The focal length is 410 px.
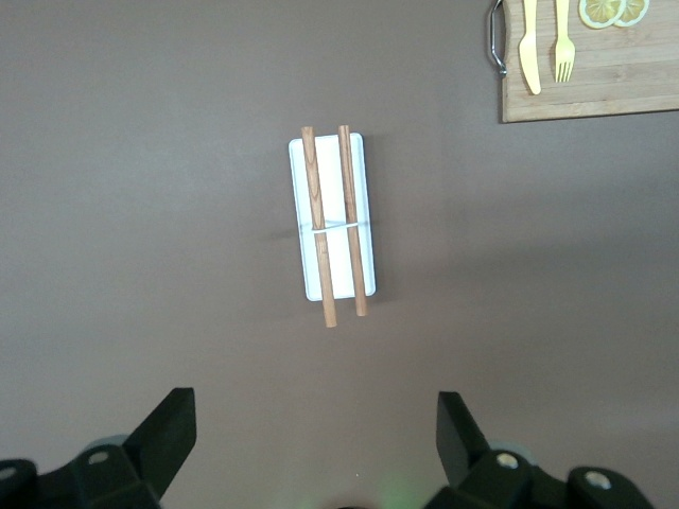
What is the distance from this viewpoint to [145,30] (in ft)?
1.839

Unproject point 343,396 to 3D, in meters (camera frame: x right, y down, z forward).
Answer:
(0.001, 0.221, 0.663)

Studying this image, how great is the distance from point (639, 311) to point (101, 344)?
0.849 metres

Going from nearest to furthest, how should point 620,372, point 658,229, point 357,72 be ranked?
point 357,72 < point 658,229 < point 620,372

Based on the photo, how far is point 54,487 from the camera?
0.102 meters

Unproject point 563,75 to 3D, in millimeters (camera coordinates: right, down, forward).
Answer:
(308, -256, 569)

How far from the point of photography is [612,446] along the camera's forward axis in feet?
2.248

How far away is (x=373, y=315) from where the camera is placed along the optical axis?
0.640 metres

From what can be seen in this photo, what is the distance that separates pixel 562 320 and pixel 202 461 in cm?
63.1

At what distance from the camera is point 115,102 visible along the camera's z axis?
57.6 cm

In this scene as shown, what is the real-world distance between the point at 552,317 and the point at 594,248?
12.3 centimetres

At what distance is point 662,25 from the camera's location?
0.562m

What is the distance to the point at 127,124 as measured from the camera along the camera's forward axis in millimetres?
582

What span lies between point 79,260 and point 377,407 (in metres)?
0.516

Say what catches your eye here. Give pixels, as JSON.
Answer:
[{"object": "white tray", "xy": [332, 218]}]

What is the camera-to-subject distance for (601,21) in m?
0.558

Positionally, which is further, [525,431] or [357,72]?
[525,431]

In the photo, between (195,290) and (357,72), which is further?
(195,290)
